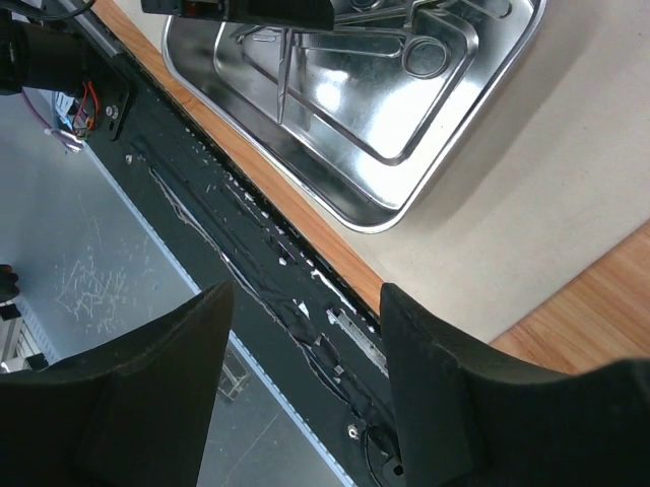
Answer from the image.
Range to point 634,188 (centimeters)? 19.6 centimeters
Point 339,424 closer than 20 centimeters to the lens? No
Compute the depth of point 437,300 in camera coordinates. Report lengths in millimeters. 261 millimeters
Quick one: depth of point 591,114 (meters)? 0.200 meters
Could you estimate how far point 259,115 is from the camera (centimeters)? 31.2 centimeters
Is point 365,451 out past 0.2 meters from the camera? Yes
